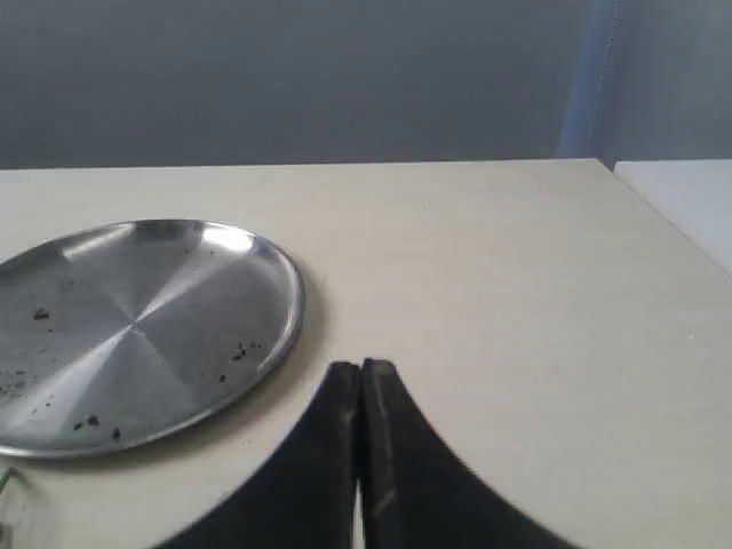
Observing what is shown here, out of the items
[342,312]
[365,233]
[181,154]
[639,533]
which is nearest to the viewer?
[639,533]

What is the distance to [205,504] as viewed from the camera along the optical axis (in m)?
0.297

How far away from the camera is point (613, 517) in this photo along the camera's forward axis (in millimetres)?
292

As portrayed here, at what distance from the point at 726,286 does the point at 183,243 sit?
45.2 cm

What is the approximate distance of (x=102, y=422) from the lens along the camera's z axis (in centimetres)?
33.5

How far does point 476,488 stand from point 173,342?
1.167ft

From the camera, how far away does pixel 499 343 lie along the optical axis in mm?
401

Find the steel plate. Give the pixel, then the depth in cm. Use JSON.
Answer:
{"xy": [276, 332], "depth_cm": 39.6}

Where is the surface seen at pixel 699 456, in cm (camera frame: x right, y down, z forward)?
(19.0, 11.6, 32.3)

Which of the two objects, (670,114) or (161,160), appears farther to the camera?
(161,160)

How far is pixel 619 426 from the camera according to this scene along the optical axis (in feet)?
1.117

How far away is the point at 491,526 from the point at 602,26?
868 millimetres

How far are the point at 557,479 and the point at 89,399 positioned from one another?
28.0 cm

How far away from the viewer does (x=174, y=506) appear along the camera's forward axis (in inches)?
11.64

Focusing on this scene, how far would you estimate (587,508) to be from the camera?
29.6 centimetres

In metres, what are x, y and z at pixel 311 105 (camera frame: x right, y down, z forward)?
(-0.077, -0.214, 0.821)

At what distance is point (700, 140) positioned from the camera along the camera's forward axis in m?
0.638

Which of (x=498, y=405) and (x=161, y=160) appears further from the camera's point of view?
(x=161, y=160)
